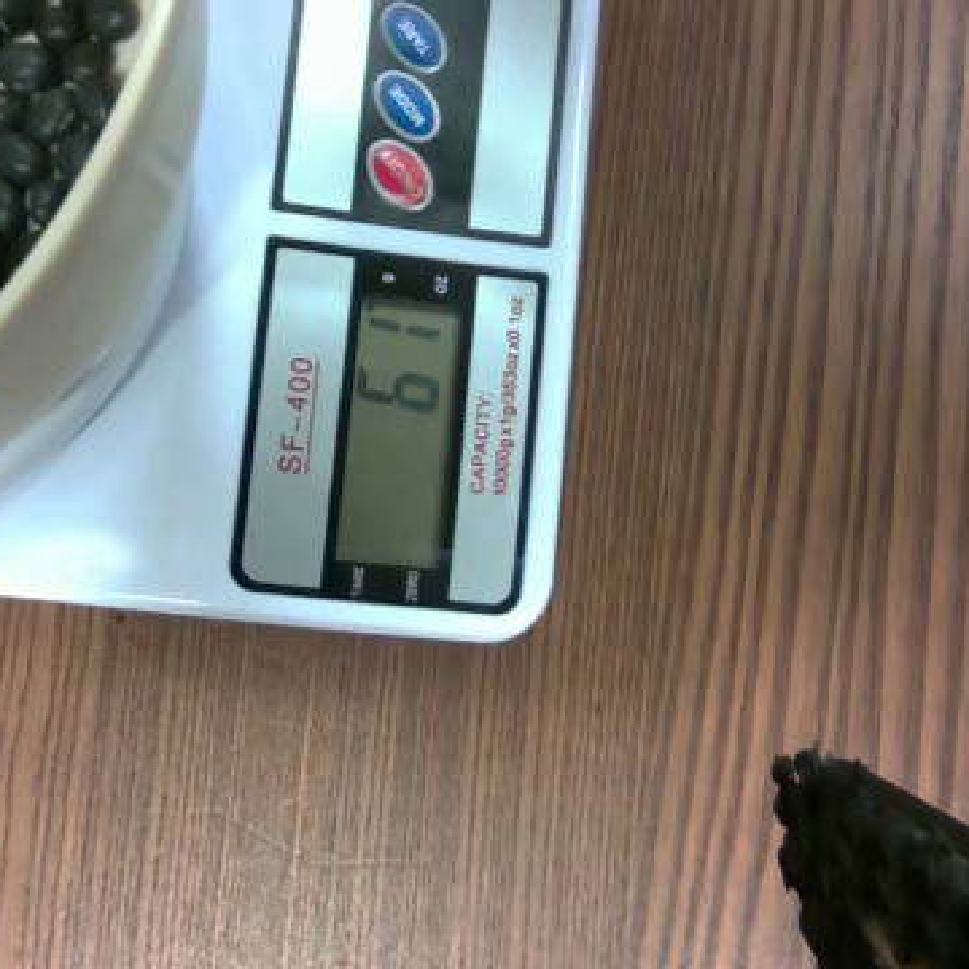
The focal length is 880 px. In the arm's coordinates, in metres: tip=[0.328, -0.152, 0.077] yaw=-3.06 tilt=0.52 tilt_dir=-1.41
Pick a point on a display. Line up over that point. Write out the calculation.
Display: pixel (410, 332)
Going straight down, the gripper lands at: (413, 677)
Offset right in the image ≈ 0.000 m
Offset up in the image ≈ 0.068 m
Image right, in the arm's axes = (cos(yaw), sin(yaw)) = (cos(-3.06), sin(-3.06)) = (-0.997, -0.082)
Image up, in the arm's axes = (-sin(yaw), cos(yaw)) = (0.082, -0.997)
Move = offset right × image right + offset up × image up = 0.000 × (-0.997, -0.082) + 0.068 × (0.082, -0.997) = (0.006, -0.068) m
Goal = tip + move = (0.328, -0.152) + (0.006, -0.068) = (0.334, -0.220) m
Length of the move = √(0.006² + (-0.068)²) = 0.068 m
Lined up already (within 0.02 m)? 0.068 ≥ 0.02, so no
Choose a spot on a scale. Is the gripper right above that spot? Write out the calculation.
Scale: pixel (308, 475)
Going straight down, the gripper lands at: (413, 677)
Offset right in the image ≈ -0.019 m
Offset up in the image ≈ 0.041 m
Image right, in the arm's axes = (cos(yaw), sin(yaw)) = (cos(-3.06), sin(-3.06)) = (-0.997, -0.082)
Image up, in the arm's axes = (-sin(yaw), cos(yaw)) = (0.082, -0.997)
Move = offset right × image right + offset up × image up = -0.019 × (-0.997, -0.082) + 0.041 × (0.082, -0.997) = (0.022, -0.039) m
Goal = tip + move = (0.328, -0.152) + (0.022, -0.039) = (0.350, -0.191) m
Length of the move = √(0.022² + (-0.039)²) = 0.045 m
Lined up (within 0.02 m)? 0.045 ≥ 0.02, so no
